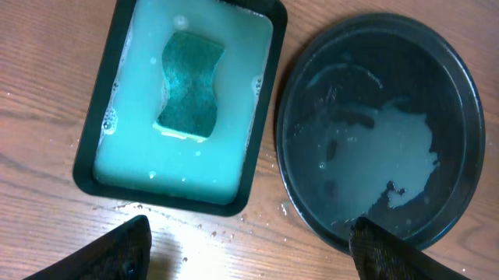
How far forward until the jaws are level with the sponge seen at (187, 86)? 8.5 in
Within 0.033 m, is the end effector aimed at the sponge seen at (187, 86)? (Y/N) N
